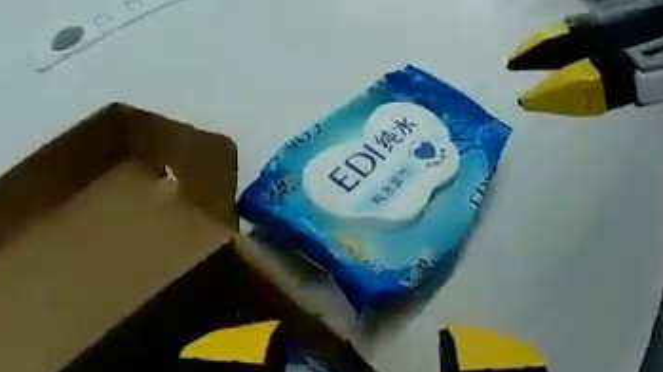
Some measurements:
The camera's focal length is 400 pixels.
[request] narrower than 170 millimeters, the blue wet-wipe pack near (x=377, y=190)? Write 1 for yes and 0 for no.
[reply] 1
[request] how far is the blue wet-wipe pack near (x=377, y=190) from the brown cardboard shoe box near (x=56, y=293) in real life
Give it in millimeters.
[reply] About 187 millimeters, straight-line.
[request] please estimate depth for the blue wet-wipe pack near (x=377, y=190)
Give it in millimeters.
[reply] Depth: 235 millimeters.
